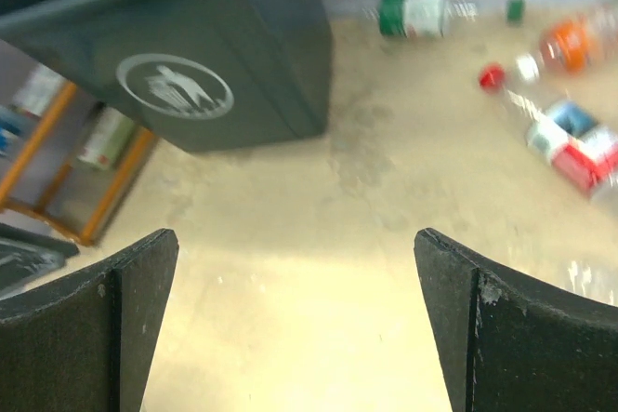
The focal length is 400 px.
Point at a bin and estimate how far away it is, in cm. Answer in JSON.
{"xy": [194, 44], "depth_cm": 40.5}
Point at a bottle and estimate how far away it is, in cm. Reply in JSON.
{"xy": [583, 149], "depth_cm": 41.1}
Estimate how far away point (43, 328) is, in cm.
7.2
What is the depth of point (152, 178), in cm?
71.9
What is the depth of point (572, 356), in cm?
6.4
